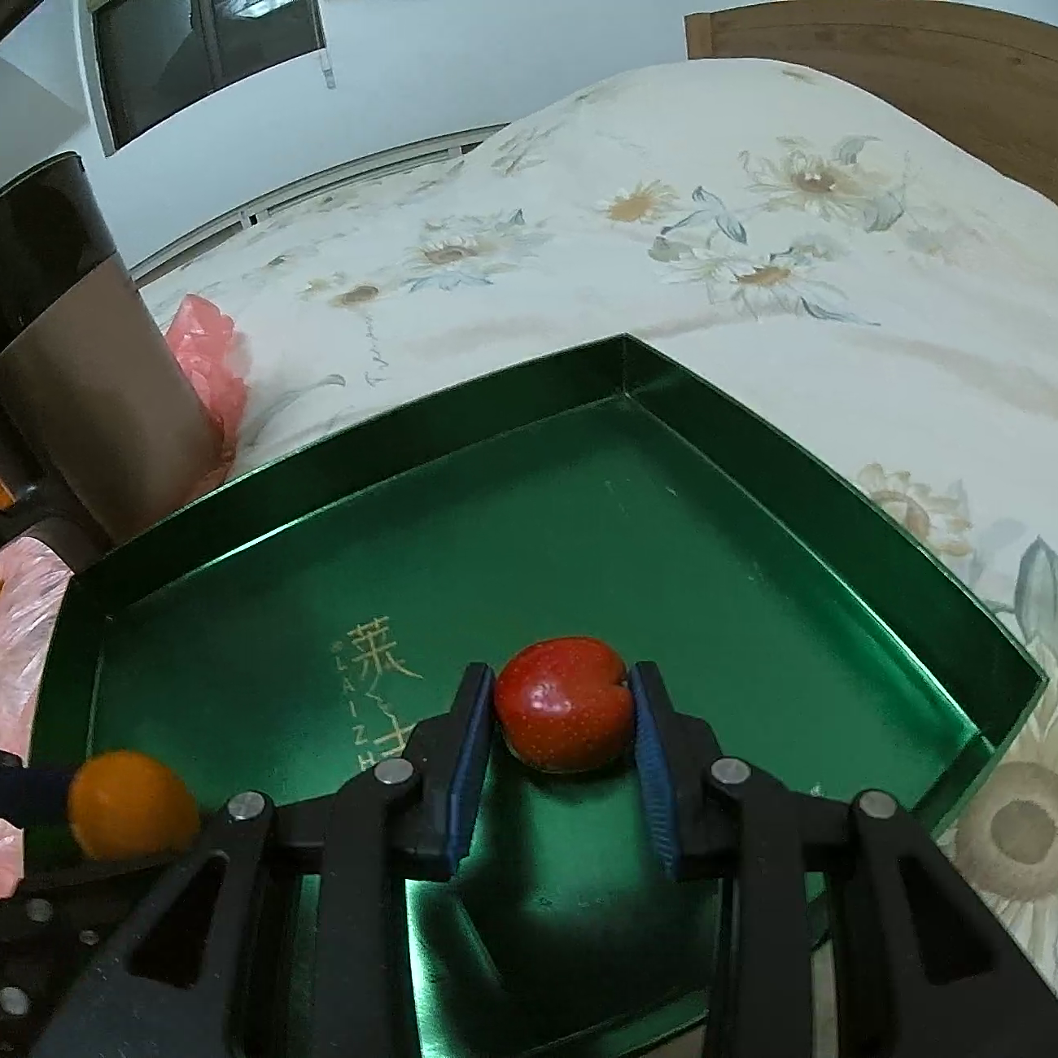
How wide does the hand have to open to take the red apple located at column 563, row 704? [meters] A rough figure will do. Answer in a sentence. In reality, the red apple located at column 563, row 704 is 0.03 m wide.
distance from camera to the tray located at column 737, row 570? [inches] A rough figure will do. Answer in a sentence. The depth of the tray located at column 737, row 570 is 6 in.
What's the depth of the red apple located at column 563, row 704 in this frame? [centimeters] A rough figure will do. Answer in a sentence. The camera is separated from the red apple located at column 563, row 704 by 10 cm.
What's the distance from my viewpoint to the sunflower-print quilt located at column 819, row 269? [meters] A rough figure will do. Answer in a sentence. From the viewpoint of this photo, the sunflower-print quilt located at column 819, row 269 is 0.30 m away.
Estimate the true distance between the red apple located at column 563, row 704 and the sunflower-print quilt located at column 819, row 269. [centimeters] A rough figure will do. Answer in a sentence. A straight line from the red apple located at column 563, row 704 to the sunflower-print quilt located at column 819, row 269 would be 36 cm long.
